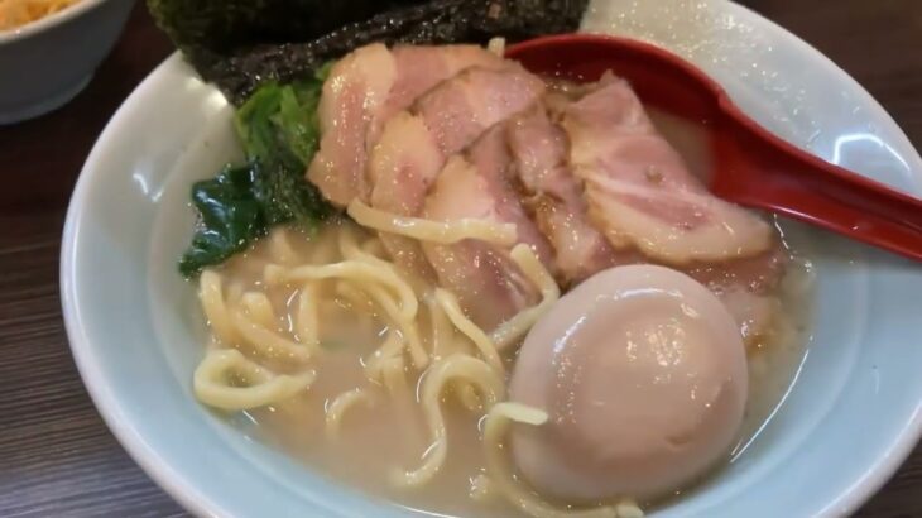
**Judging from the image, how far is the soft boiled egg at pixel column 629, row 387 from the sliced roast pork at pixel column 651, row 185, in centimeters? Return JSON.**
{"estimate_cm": 6.9}

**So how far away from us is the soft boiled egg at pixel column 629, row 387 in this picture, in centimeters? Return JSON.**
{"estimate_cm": 29.0}

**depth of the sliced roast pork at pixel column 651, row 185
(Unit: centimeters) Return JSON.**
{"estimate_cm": 34.3}

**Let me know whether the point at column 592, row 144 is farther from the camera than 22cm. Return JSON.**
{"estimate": true}

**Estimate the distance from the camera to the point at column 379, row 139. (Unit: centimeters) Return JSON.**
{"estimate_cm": 34.7}

